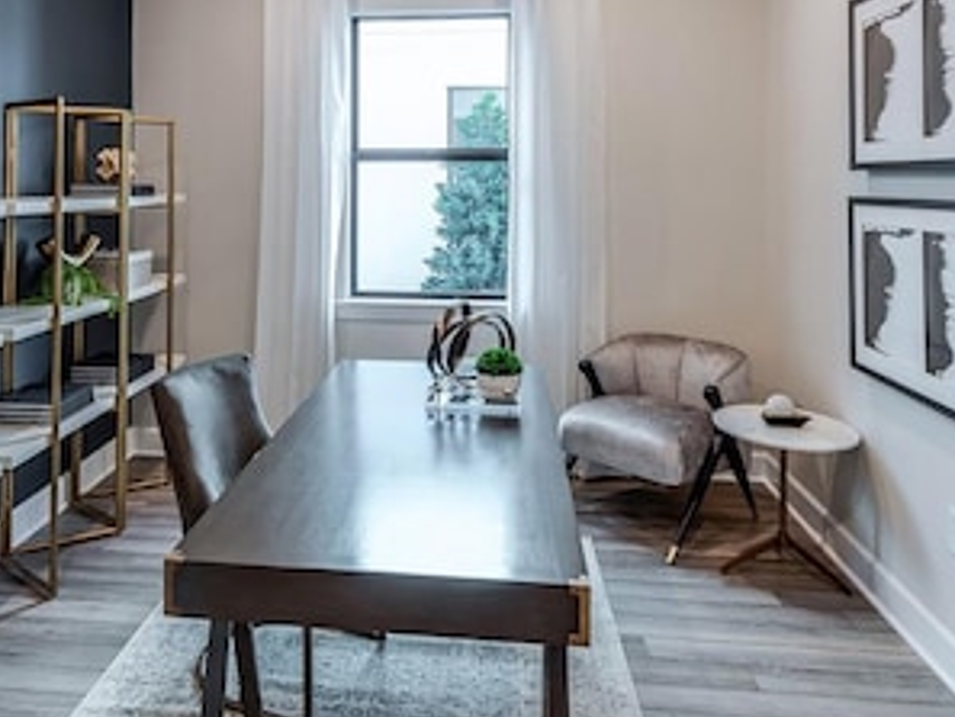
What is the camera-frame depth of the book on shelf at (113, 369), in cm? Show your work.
Edges: (69, 367), (157, 367)
Physical size parallel to the image plane ≈ 35.4 cm
Apparent size = 157 - 69 = 88 px
Focal length ≈ 940 px
Distance = focal length × physical size / apparent size = 940 × 35.4 / 88 = 378.1 cm
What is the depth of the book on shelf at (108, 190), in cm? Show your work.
Edges: (67, 189), (157, 189)
Physical size parallel to the image plane ≈ 35.7 cm
Apparent size = 157 - 67 = 90 px
Distance = focal length × physical size / apparent size = 940 × 35.7 / 90 = 372.9 cm
